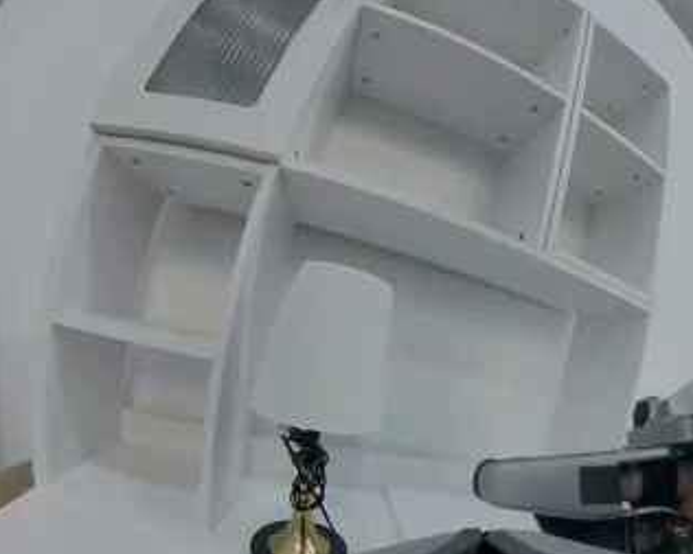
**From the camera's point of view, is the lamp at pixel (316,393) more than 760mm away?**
no

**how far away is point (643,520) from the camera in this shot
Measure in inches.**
3.4

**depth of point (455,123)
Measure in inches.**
28.7

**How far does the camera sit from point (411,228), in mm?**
556

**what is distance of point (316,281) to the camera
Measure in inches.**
14.7

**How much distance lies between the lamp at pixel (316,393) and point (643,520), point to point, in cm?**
30.5

